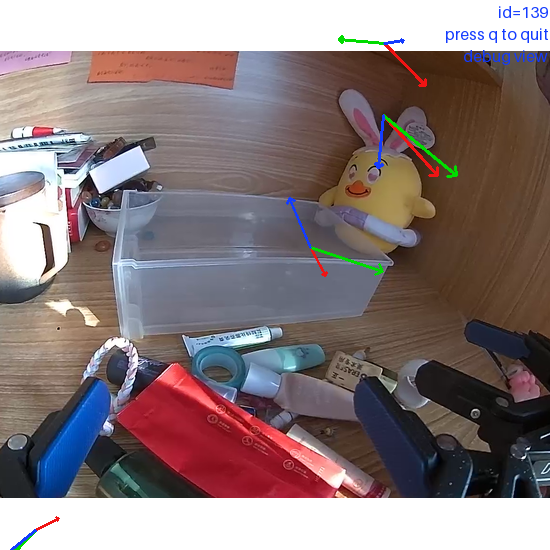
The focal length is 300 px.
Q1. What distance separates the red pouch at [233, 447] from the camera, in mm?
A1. It's 138 mm away.

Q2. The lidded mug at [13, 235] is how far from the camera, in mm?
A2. Roughly 176 mm.

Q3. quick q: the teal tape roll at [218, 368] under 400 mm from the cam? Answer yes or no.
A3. yes

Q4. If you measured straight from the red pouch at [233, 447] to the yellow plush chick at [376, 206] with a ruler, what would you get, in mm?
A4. roughly 373 mm

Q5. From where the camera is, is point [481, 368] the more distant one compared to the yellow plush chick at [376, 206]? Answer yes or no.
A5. no

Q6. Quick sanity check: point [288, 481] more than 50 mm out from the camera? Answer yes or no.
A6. yes

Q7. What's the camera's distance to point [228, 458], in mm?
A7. Estimated at 131 mm.

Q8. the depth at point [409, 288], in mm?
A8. 418 mm or so.

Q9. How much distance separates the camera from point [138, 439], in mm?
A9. Approximately 128 mm.

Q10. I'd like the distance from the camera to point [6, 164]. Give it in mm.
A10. It's roughly 187 mm from the lens.

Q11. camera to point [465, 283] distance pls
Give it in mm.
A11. Point [465, 283] sits about 393 mm away.

